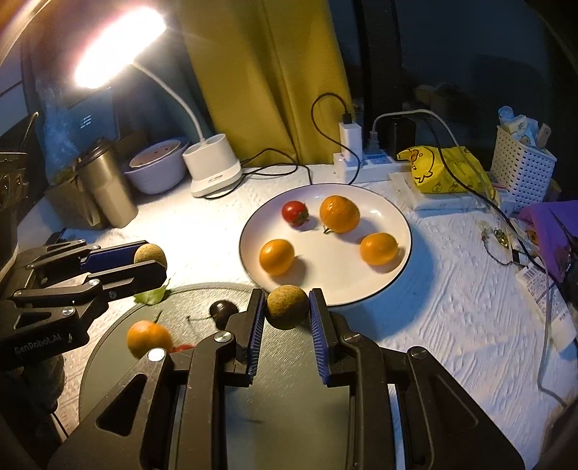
What's the actual width across the small red tomato at 296,213? Somewhere near 3.1 cm.
How far off is the small red tomato at 296,213 from whoever took this picture? 25.4 cm, roughly.
Say how far the lavender bowl at 155,176 is from the small red tomato at 296,213. Looks like 29.3 cm.
What's the camera's distance to the lavender bowl? Roughly 36.0 cm from the viewpoint.
